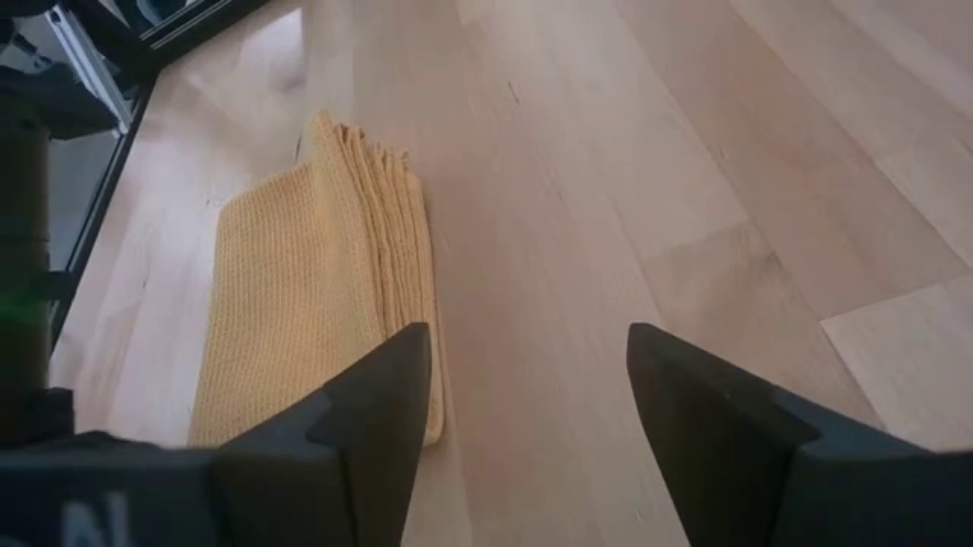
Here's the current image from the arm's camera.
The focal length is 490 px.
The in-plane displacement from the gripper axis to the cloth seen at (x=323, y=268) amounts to 100mm to the left and 30mm down.
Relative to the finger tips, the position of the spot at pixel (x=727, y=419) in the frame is lower.
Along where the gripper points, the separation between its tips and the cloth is 145mm.
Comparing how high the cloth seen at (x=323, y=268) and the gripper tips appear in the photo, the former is higher.
